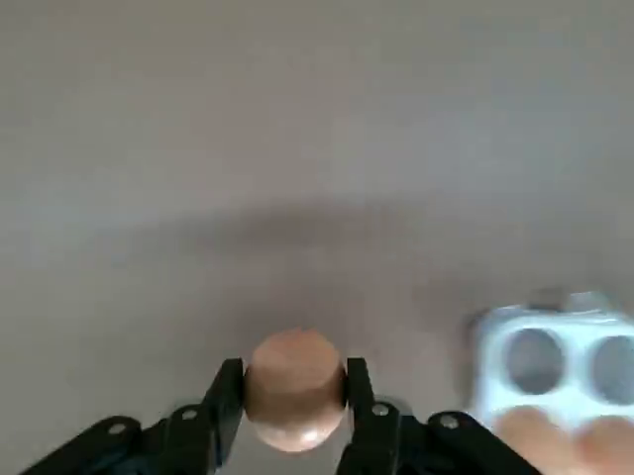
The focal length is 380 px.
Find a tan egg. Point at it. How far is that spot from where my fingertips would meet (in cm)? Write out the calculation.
Where the fingertips would meet: pixel (297, 373), depth ≈ 15.6 cm
Tan egg: pixel (293, 386), depth ≈ 14.1 cm
Ahead = object depth − fingertip depth = 14.1 − 15.6 = -1.5 cm
Right of the fingertips ≈ -0.1 cm
Down from the fingertips ≈ 0.0 cm
Straight-line distance = √(ahead² + right² + down²) = √((-1.5)² + (-0.1)² + 0.0²) = 1.5 cm
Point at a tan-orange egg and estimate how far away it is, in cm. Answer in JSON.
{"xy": [606, 440], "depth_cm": 21.2}
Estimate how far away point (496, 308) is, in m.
0.251
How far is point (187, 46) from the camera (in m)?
0.269
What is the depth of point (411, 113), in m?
0.249
